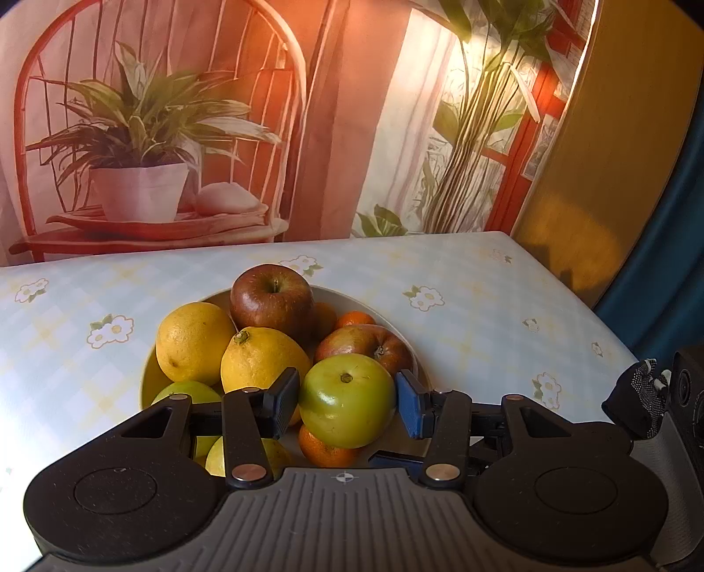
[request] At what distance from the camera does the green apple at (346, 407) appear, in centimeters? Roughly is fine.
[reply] 12
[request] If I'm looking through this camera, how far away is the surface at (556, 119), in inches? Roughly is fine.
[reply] 18
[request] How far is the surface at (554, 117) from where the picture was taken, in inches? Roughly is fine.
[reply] 18
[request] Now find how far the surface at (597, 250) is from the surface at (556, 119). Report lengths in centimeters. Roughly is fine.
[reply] 30
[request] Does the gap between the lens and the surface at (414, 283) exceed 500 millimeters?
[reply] No.
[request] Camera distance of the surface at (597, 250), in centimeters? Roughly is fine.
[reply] 57
